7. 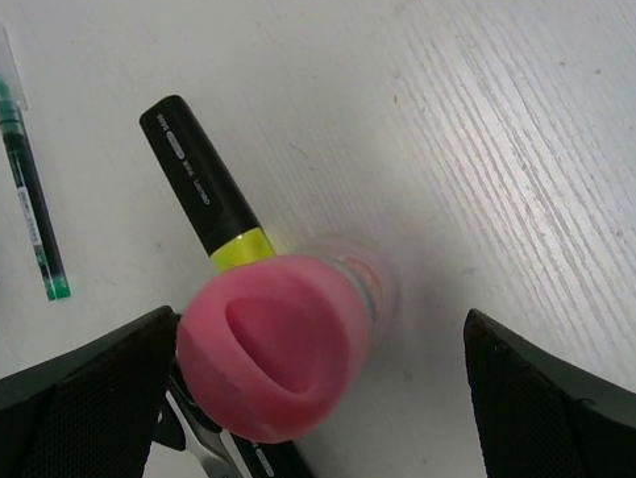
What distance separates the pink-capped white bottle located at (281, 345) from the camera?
112 millimeters

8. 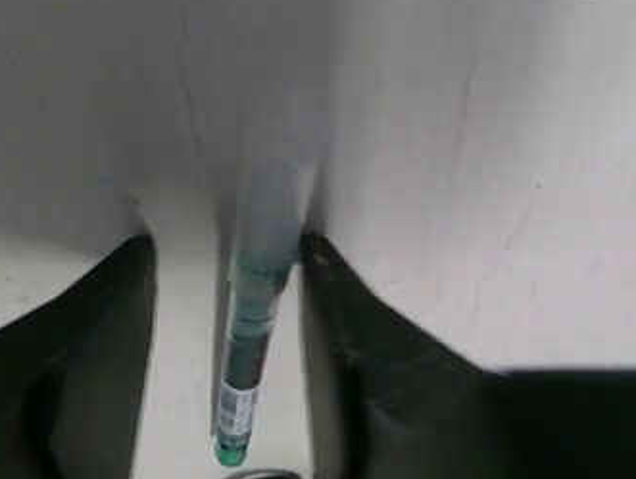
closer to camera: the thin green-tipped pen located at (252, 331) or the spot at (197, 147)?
the spot at (197, 147)

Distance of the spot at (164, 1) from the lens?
98 millimeters

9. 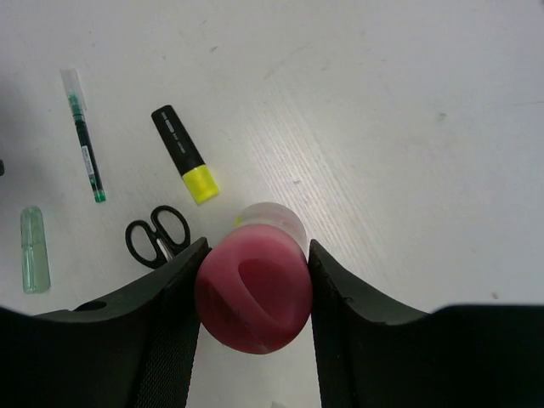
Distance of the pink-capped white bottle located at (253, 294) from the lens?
108 millimeters

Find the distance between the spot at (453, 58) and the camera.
362 millimeters

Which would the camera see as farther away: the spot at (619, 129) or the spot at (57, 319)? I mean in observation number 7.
the spot at (57, 319)

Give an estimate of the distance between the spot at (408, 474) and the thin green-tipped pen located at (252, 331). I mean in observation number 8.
111 millimeters

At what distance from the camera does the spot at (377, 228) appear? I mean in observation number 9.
355 millimeters

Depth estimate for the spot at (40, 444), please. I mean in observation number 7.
83 millimeters

